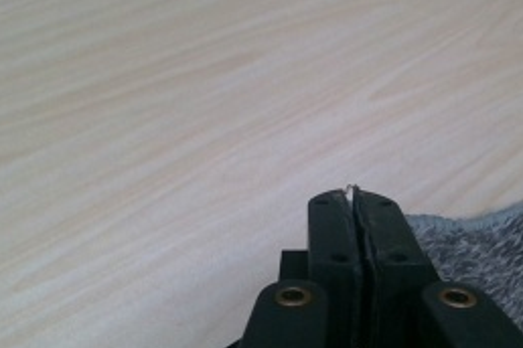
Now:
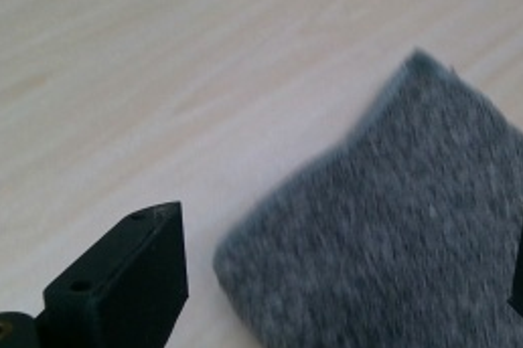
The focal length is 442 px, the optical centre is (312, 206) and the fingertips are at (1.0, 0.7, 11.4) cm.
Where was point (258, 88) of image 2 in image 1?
[443, 86]
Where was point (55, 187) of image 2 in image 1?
[268, 148]
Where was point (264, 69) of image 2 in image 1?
[447, 72]
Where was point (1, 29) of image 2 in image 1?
[210, 14]
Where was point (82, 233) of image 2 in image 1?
[295, 191]
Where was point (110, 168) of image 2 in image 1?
[317, 138]
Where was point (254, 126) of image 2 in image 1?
[443, 117]
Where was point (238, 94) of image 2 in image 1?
[425, 89]
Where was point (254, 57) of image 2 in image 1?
[437, 61]
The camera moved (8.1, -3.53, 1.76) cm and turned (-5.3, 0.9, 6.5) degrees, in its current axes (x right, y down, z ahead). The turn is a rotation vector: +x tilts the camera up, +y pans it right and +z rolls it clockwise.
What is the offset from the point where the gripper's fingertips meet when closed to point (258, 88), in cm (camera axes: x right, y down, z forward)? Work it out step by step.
Same point in image 1: (443, 86)
Lens distortion: small
With the camera's turn undone = (443, 86) rotated by (5.3, -0.9, -6.5) degrees = (422, 27)
Shift in x = 422 - 258 = 164 px
Pixels from centre = 422 - 312 = 110 px
Depth = (focal length · move right - pixels from centre · move ahead) / shift = (442 · 8.1 - 110 · 1.76) / 164 = (3580.2 - 193.6) / 164 = 3386.6 / 164 = 20.6 cm
Right of the camera = (x - centre x) · depth / focal length = (258 - 312) · 20.6 / 442 = -2.5 cm
Down from the camera = (y - centre y) · depth / focal length = (88 - 206) · 20.6 / 442 = -5.5 cm
From the fingertips = (right, down, depth) - fingertips = (-2.5, -5.5, 20.6) - (1.0, 0.7, 11.4) = (-3.5, -6.2, 9.2) cm
Between the fingers? no
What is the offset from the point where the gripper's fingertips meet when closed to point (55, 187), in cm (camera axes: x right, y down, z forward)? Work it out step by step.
Same point in image 1: (268, 148)
Lens distortion: small
With the camera's turn undone = (268, 148) rotated by (5.3, -0.9, -6.5) degrees = (251, 112)
Shift in x = 251 - 55 = 196 px
Pixels from centre = 251 - 312 = -61 px
Depth = (focal length · move right - pixels from centre · move ahead) / shift = (442 · 8.1 - (-61) · 1.76) / 196 = (3580.2 - (-107.36)) / 196 = 3687.56 / 196 = 18.8 cm
Right of the camera = (x - centre x) · depth / focal length = (55 - 312) · 18.8 / 442 = -10.9 cm
Down from the camera = (y - centre y) · depth / focal length = (187 - 206) · 18.8 / 442 = -0.8 cm
From the fingertips = (right, down, depth) - fingertips = (-10.9, -0.8, 18.8) - (1.0, 0.7, 11.4) = (-11.9, -1.5, 7.4) cm
Between the fingers? no
